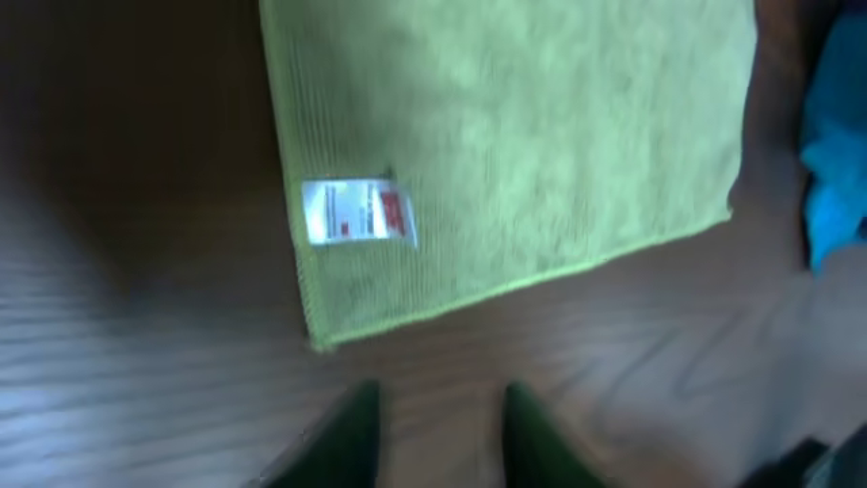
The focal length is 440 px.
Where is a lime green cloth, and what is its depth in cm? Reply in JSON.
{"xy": [543, 110], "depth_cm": 19.6}
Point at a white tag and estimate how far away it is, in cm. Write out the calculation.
Position in the image: (356, 209)
Endpoints: (305, 212), (412, 212)
Size in pixels = 412 − 305 = 107 px
Physical size ≈ 4.0 cm
Distance from the camera = focal length × physical size ÷ size in pixels = 440 × 4.0 ÷ 107 = 16.4 cm
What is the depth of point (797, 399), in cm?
47.3
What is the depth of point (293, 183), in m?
0.141
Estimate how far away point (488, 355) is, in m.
0.204
